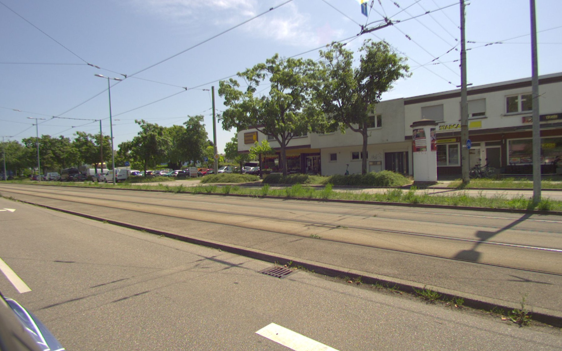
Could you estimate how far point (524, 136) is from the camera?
23.5 m

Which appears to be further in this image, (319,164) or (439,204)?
(319,164)

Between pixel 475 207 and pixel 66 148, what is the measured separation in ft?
268

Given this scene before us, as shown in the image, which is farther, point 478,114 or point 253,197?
point 478,114

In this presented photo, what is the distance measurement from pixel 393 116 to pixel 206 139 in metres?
30.7

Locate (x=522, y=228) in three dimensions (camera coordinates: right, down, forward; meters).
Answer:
(5.23, 1.12, 6.71)

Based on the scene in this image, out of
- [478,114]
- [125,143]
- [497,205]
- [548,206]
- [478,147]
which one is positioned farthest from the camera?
[125,143]

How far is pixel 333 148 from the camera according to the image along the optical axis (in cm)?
3301

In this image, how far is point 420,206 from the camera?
10087 millimetres

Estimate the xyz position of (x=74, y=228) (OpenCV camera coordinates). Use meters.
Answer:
(-6.02, 1.50, 8.83)

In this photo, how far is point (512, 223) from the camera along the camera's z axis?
7212mm

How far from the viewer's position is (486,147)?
25.8 metres

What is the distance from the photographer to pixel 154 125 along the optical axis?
154ft

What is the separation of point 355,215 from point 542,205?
5.03m

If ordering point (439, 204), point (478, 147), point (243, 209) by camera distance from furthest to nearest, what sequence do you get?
point (478, 147), point (243, 209), point (439, 204)

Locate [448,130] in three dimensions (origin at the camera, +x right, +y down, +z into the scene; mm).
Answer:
(13615, -3532, 25029)

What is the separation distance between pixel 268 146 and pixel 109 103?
17579mm

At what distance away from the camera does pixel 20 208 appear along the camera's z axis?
14639 mm

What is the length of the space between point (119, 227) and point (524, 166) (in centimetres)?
2762

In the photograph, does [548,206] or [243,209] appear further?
[243,209]

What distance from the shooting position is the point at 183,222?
894 cm

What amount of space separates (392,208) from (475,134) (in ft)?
65.0

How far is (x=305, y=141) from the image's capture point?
3416cm
